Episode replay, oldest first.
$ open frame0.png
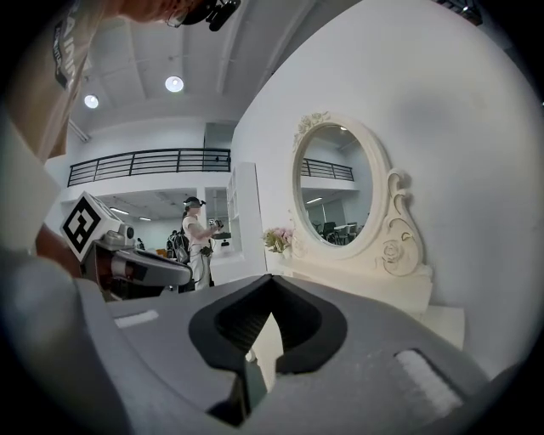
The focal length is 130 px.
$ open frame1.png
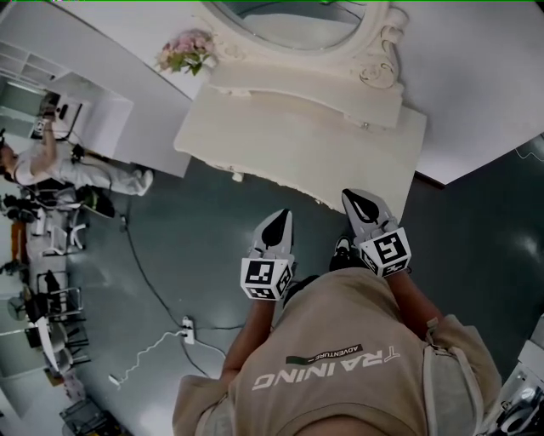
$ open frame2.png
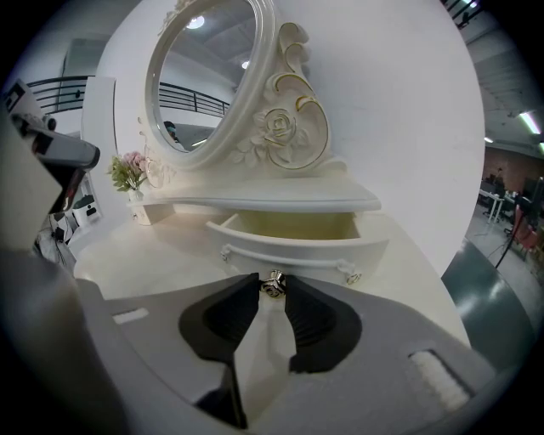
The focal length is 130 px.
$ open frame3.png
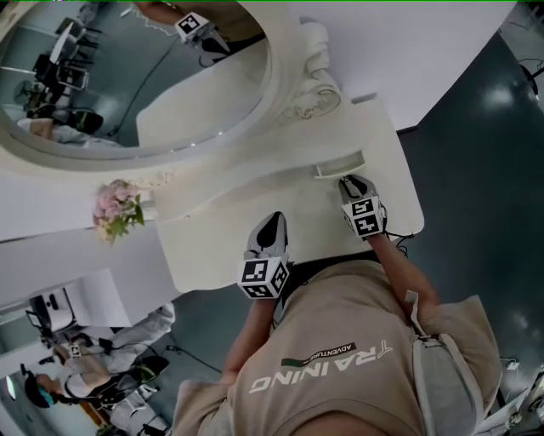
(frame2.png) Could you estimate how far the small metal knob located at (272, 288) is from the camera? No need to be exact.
about 10 centimetres
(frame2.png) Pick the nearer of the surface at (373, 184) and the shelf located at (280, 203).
the shelf located at (280, 203)
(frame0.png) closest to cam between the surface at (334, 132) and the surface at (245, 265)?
the surface at (334, 132)
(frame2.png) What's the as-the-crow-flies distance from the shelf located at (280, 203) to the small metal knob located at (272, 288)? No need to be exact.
about 8 centimetres
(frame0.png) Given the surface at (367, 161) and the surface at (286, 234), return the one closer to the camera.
the surface at (367, 161)
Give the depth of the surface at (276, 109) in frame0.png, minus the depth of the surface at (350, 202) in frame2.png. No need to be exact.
76 centimetres
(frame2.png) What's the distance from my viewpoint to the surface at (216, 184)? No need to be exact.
about 31 centimetres
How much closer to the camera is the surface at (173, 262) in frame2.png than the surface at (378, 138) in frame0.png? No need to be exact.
13 centimetres
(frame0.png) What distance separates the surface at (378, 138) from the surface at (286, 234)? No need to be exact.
about 69 centimetres
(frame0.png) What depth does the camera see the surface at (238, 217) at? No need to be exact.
about 145 centimetres
